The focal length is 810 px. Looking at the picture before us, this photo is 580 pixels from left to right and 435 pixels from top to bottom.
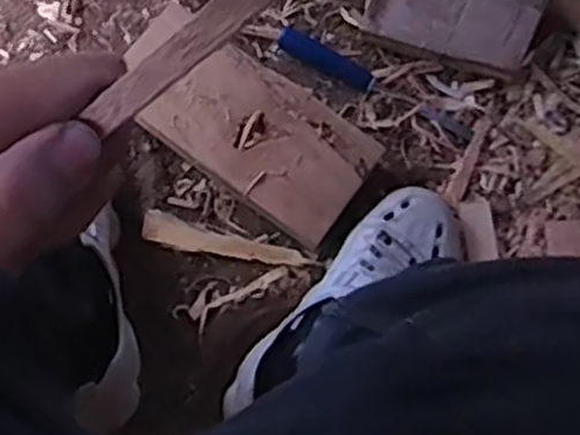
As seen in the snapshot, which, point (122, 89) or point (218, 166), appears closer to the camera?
point (122, 89)

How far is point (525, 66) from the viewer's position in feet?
2.77

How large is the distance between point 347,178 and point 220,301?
17.1 centimetres

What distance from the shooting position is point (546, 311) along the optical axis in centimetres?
40.7

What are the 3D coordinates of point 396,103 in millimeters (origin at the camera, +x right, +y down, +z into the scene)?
(111, -120, 843)

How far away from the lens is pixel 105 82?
8.67 inches

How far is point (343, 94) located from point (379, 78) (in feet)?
0.14

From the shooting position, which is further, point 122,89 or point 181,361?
point 181,361

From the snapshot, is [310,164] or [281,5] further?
[281,5]

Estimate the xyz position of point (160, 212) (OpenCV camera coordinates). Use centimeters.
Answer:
(-13.1, -0.6, 81.3)

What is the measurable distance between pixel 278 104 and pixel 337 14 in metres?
0.14

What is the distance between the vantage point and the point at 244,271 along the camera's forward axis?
2.641 feet

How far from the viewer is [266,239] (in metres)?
0.81

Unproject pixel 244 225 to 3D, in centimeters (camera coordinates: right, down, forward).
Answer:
(-4.6, 0.7, 81.4)

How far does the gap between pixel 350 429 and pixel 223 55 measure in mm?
465

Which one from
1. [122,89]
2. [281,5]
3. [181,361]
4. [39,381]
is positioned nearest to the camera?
[122,89]

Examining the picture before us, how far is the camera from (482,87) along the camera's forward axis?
0.86 metres

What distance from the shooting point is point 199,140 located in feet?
2.55

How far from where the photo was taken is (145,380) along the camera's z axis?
75.8 cm

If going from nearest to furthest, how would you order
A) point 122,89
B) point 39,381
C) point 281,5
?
point 122,89, point 39,381, point 281,5

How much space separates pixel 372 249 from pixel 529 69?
0.27m

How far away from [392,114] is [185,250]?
256 millimetres

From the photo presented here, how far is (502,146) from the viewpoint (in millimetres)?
839
